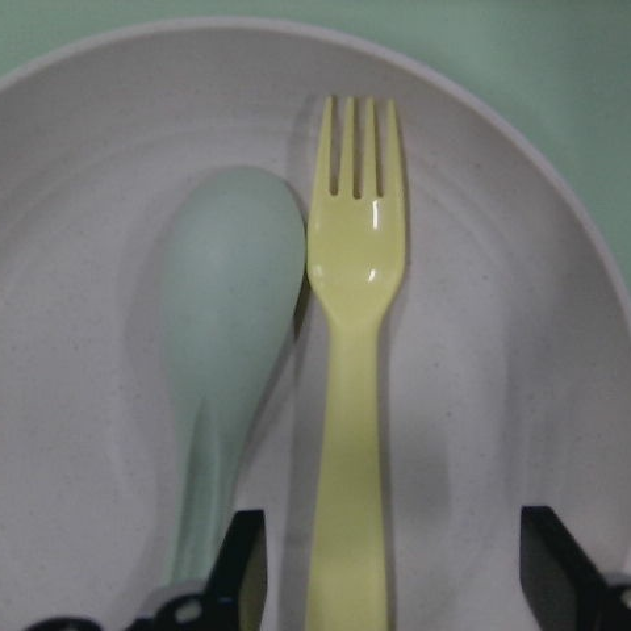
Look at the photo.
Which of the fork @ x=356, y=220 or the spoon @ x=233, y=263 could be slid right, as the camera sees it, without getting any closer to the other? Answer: the fork
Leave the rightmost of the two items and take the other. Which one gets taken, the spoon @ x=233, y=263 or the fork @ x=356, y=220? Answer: the spoon
